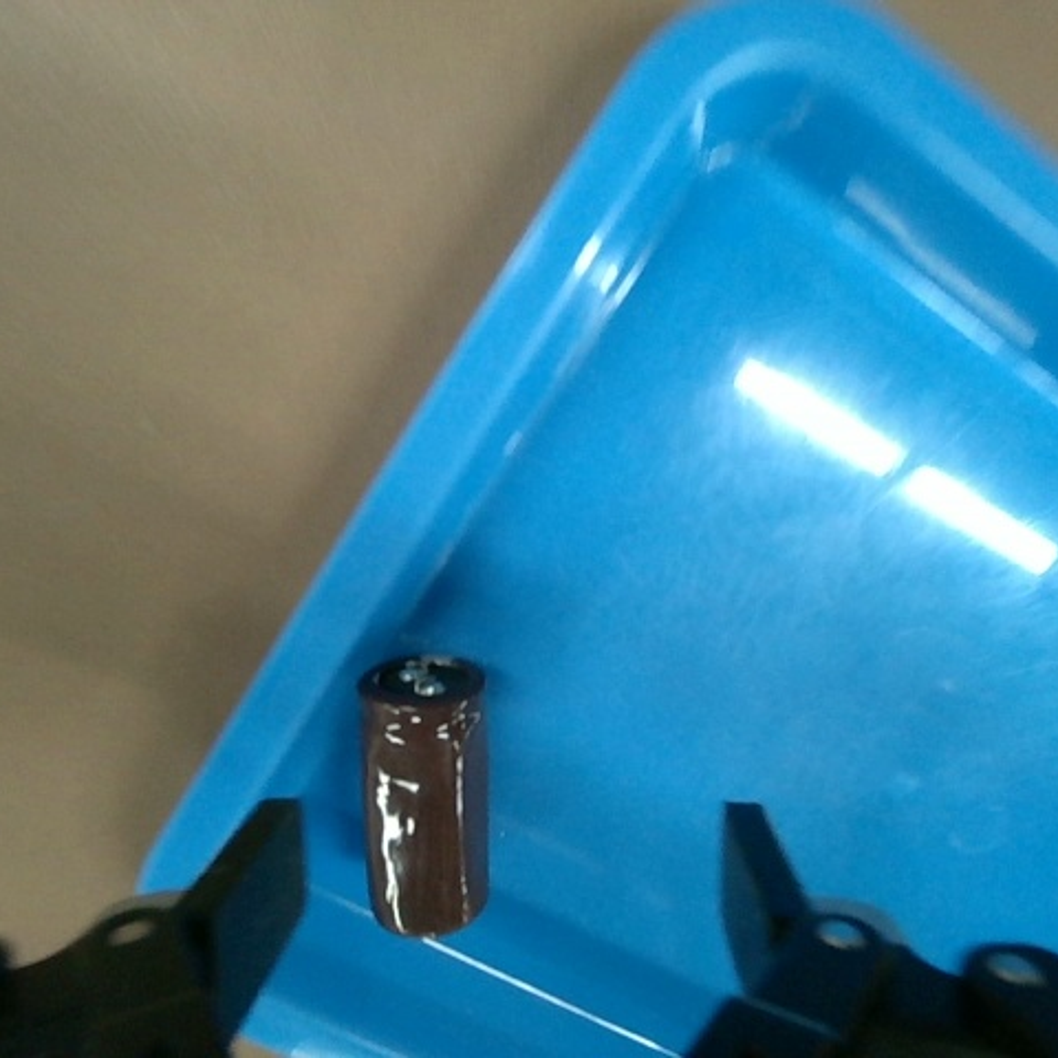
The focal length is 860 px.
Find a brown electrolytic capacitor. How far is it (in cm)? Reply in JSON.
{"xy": [422, 704], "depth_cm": 17.2}
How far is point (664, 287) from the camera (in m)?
0.190
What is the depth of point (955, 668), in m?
0.223
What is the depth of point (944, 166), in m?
0.170
